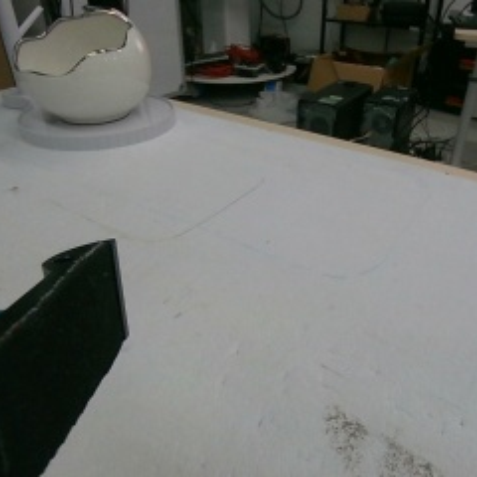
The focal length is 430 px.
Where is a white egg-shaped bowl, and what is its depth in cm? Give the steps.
Position in the image: (82, 64)
Opposite edges: (14, 66), (150, 66)
Span in the image = 150 - 14 = 136 px
Physical span ≈ 13.4 cm
Depth = focal length × physical span / span in the image = 430 × 13.4 / 136 = 42.4 cm
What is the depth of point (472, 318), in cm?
23.9
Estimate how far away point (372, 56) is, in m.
2.710
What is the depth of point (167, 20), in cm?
243.4
